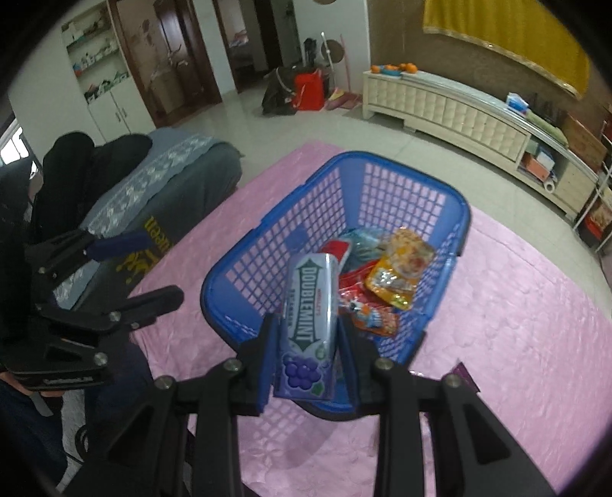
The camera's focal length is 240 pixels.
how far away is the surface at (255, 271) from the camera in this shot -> 24 centimetres.
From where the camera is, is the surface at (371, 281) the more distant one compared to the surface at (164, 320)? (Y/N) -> N.
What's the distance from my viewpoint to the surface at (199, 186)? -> 59 centimetres.
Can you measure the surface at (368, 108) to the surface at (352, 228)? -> 143 centimetres.
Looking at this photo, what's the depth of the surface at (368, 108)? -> 133 centimetres.
